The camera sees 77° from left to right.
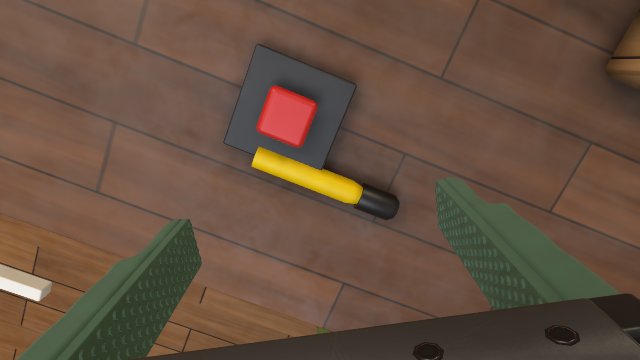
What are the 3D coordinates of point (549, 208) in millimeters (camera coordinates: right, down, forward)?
(240, 30, 424)

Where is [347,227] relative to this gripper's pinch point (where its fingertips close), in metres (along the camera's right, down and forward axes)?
(0.032, 0.031, 0.250)

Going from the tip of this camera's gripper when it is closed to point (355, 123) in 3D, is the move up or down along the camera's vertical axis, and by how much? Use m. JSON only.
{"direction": "up", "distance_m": 0.076}

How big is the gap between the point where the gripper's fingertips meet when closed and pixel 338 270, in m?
0.277

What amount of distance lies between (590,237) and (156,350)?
1.468m

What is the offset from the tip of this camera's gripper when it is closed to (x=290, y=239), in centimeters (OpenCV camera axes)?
(-3.0, 4.5, 25.5)

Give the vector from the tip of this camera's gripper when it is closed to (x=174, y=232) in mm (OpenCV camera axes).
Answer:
(-58, 2, -16)

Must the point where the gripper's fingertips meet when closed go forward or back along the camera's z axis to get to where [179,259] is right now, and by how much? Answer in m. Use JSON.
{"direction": "back", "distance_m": 0.019}

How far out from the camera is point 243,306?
1408 millimetres

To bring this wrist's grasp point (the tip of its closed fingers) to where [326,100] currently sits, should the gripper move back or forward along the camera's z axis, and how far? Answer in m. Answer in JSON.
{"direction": "forward", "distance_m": 0.195}

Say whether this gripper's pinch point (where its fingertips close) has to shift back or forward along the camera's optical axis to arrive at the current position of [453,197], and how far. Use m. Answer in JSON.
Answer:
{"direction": "back", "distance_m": 0.030}

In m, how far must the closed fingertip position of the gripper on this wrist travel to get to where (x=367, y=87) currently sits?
0.240

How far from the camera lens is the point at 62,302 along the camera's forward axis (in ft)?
4.652

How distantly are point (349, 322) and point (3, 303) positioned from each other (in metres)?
1.517

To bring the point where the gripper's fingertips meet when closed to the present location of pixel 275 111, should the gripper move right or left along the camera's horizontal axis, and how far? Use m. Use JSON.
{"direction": "left", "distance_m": 0.037}

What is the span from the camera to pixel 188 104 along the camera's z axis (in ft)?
1.316

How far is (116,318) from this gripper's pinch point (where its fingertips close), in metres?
0.090

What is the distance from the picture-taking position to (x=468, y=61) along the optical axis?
0.384m

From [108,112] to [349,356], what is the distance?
0.413m

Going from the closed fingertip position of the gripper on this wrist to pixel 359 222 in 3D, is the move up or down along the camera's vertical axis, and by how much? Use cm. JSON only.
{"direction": "down", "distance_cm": 2.6}
